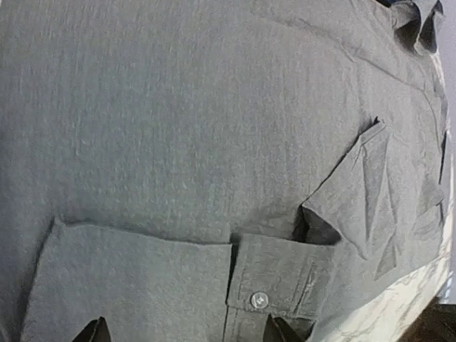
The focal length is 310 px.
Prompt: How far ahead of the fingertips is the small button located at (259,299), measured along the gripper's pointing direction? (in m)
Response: 0.085

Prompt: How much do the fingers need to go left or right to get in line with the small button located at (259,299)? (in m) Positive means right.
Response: 0.051

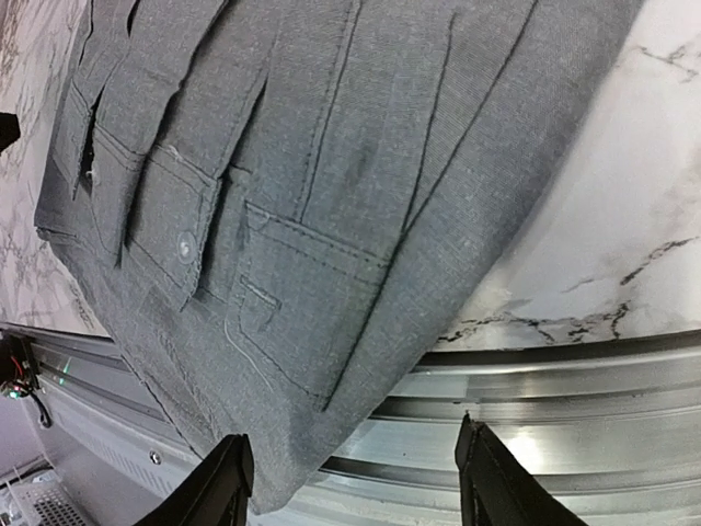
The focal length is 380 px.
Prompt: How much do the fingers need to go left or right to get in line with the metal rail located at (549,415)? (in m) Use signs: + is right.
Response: 0.055

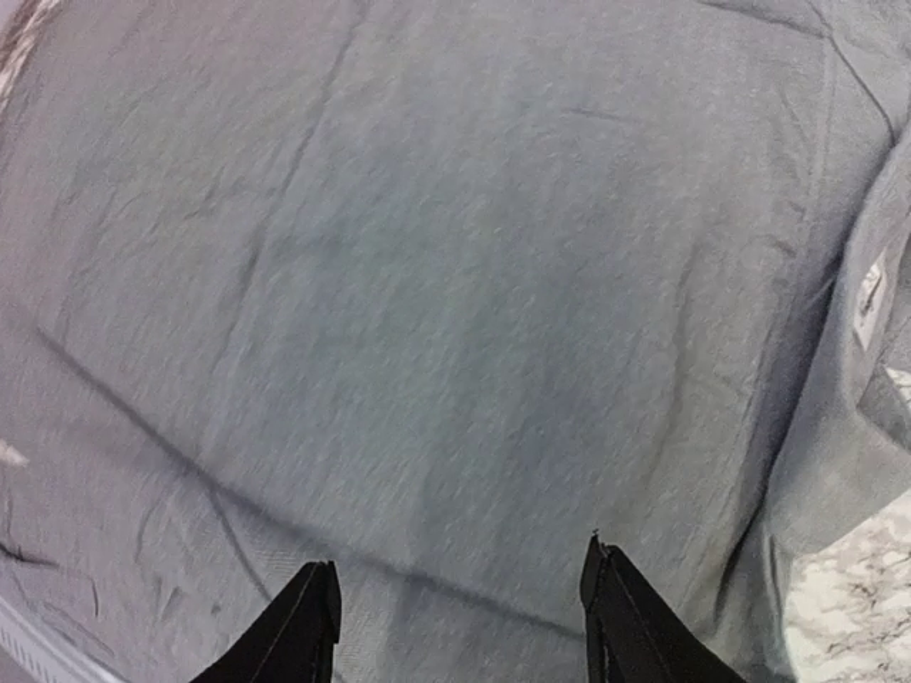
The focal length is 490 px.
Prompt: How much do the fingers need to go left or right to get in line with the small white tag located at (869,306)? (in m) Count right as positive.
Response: 0.162

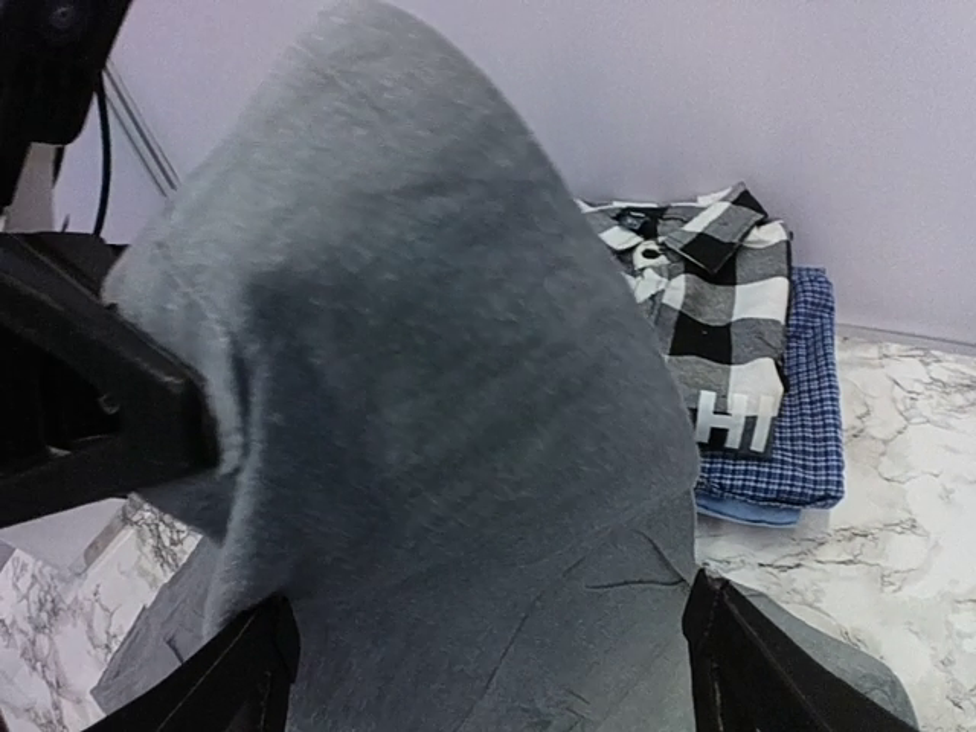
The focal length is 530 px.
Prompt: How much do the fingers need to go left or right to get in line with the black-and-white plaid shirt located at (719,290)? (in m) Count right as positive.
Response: 0.162

